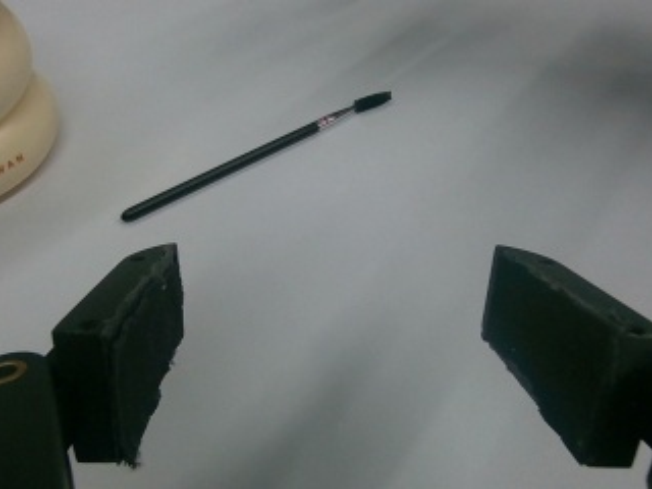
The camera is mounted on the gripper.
please estimate depth for the spot at pixel <127, 249> Maybe 0.197 m.
please estimate depth for the spot at pixel <109, 404> Maybe 0.065 m.
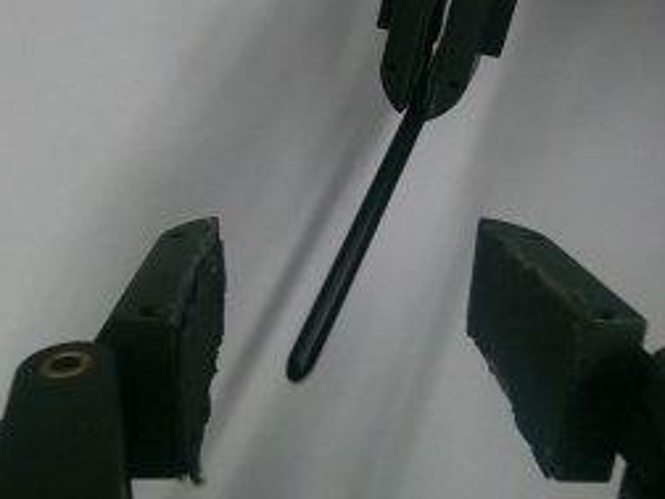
please estimate depth for the spot at pixel <154, 323> Maybe 0.072 m.
please estimate depth for the spot at pixel <465, 257> Maybe 0.209 m.
